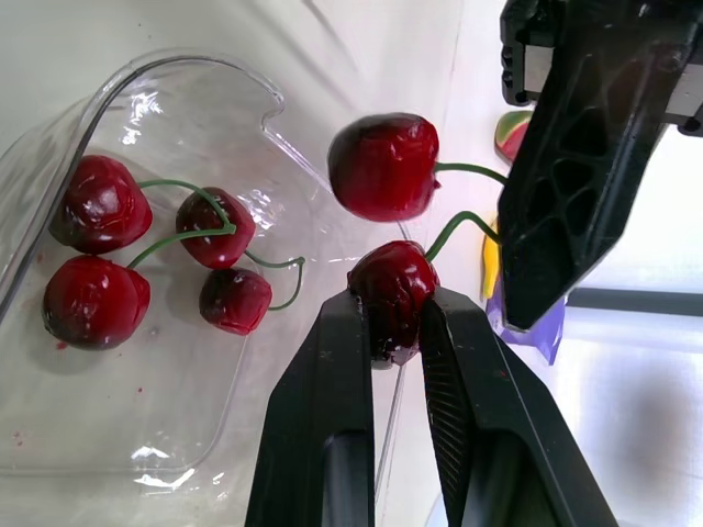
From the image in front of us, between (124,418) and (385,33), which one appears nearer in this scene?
(124,418)

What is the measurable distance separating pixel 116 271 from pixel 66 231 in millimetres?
19

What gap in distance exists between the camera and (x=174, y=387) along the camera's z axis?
0.18 m

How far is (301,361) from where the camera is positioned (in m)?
0.07

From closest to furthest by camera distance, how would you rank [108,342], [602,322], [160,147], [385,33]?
[108,342] → [160,147] → [385,33] → [602,322]

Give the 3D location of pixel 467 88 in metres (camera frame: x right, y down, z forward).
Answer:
(0.117, -0.176, 0.430)

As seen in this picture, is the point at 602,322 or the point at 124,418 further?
the point at 602,322

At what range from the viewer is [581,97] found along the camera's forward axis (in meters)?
0.10

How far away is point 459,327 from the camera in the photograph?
0.08 meters

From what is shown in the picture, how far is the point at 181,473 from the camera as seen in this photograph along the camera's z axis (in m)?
0.18

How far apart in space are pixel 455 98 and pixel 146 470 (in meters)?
0.38

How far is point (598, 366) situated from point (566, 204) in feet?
2.50

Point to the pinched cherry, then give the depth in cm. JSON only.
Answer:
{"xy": [392, 287], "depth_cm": 9.3}

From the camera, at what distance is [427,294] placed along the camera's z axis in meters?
0.10

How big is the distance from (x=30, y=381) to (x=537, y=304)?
5.98 inches

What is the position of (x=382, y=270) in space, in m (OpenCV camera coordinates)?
(0.007, 0.001, 0.094)

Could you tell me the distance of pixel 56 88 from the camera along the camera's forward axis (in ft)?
0.47

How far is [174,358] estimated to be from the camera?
0.18 m
